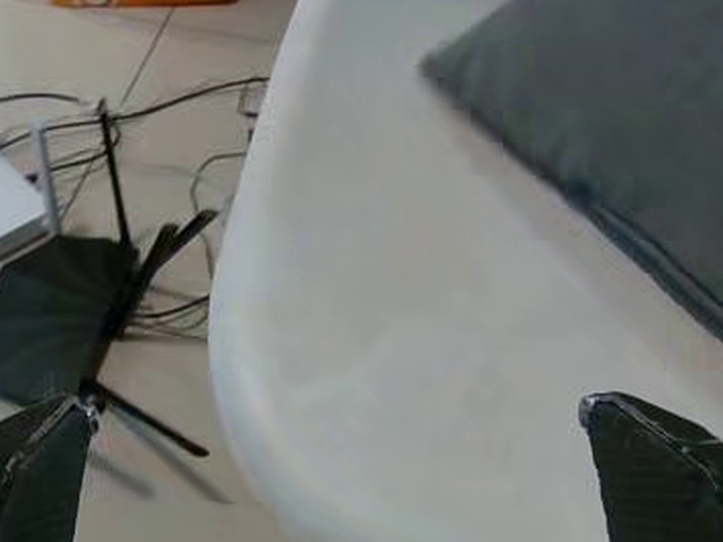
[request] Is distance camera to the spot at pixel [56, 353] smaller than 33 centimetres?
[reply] No
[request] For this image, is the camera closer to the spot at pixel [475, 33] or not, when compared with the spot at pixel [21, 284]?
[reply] Yes
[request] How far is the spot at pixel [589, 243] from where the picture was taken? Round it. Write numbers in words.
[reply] Forty-six centimetres
